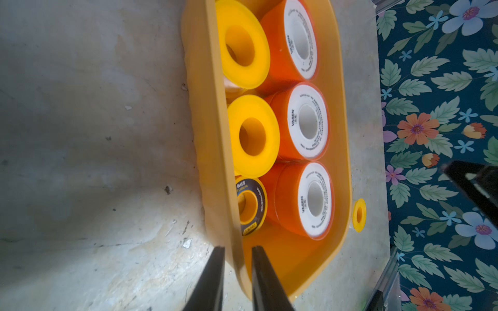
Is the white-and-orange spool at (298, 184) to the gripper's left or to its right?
Right

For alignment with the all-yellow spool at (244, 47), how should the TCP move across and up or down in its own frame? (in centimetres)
0.2 cm right, 9.8 cm up

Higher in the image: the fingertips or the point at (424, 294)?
The fingertips

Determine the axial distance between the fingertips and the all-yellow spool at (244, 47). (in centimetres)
9.0 cm

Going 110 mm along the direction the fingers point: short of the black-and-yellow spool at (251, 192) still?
No

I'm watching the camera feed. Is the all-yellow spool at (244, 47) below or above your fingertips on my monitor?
Above

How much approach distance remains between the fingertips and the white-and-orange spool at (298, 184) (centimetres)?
5.7 cm

